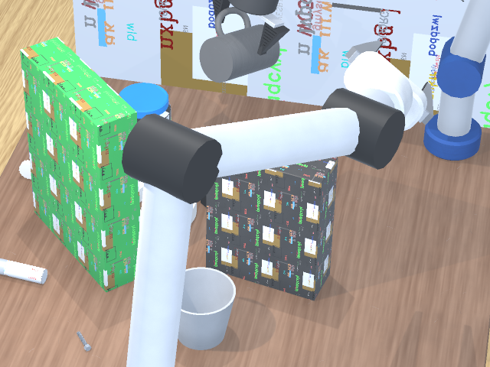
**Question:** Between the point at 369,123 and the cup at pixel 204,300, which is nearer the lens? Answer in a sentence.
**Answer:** Out of the cup at pixel 204,300 and the point at 369,123, closest to the camera is the point at 369,123.

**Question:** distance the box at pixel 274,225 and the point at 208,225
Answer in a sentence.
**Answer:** The 3D distance between the box at pixel 274,225 and the point at 208,225 comes to 0.10 m.

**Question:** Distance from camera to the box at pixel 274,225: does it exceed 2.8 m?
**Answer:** No.

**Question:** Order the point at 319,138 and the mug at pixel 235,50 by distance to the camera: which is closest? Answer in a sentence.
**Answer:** Between the point at 319,138 and the mug at pixel 235,50, the lens is nearest to the point at 319,138.

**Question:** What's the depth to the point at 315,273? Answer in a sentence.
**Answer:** Relative to the camera, the point at 315,273 sits at a depth of 2.02 m.

